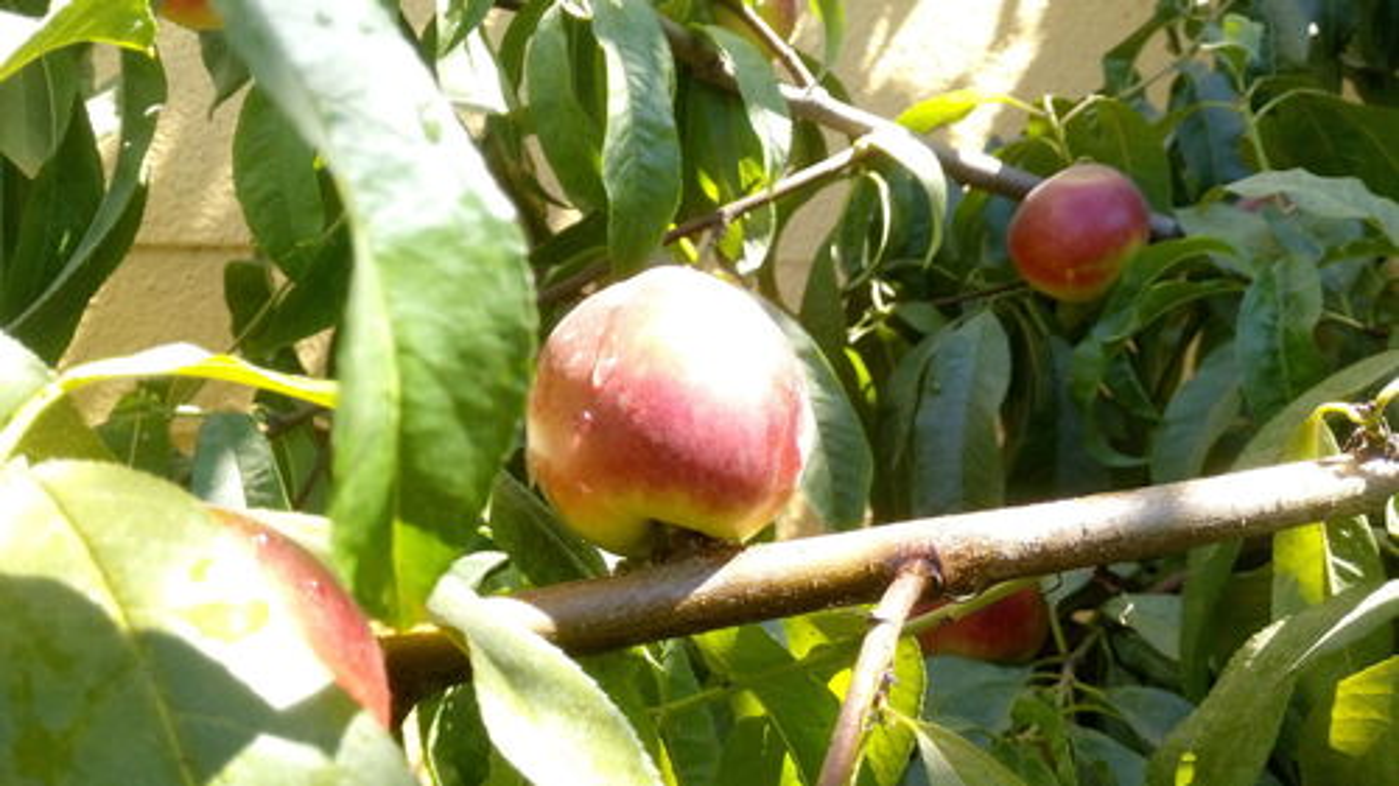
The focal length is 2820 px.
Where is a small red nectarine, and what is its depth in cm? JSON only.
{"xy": [1078, 230], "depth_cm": 98.9}
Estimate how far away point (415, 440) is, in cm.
47.3
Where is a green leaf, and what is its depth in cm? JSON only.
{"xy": [832, 437], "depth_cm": 83.7}
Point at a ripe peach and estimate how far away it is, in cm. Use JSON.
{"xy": [667, 412], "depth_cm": 64.0}
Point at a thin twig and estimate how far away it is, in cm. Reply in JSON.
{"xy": [768, 194], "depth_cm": 83.7}
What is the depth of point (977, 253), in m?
1.133
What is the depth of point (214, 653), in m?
0.509
